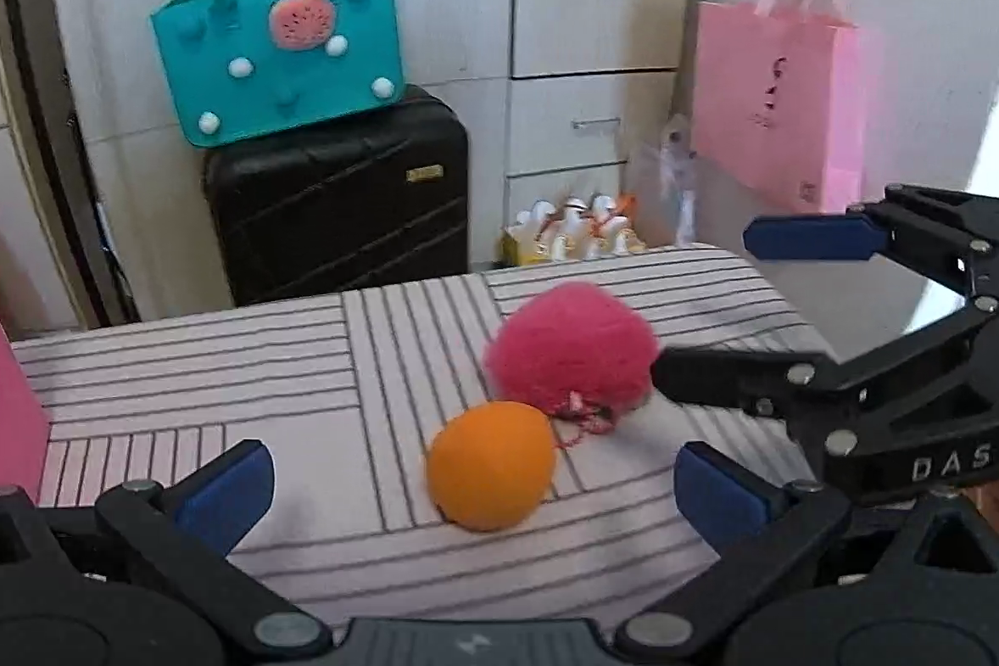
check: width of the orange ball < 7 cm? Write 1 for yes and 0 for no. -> 1
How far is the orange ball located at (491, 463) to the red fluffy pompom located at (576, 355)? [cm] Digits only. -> 5.9
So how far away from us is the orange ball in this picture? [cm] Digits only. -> 19.1
